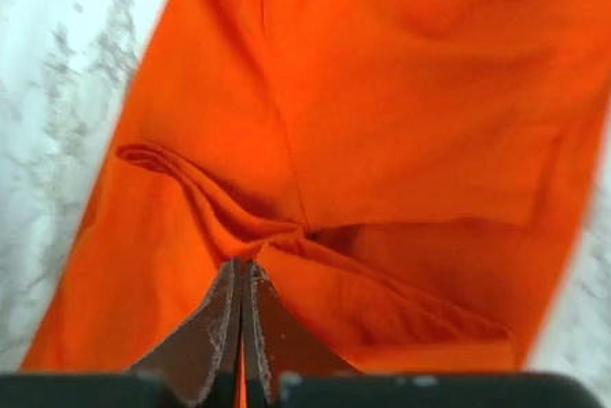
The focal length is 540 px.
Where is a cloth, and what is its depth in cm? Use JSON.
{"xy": [392, 50], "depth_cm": 20.7}
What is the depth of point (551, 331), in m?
0.19
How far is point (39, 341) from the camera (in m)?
0.26
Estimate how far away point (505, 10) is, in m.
0.19
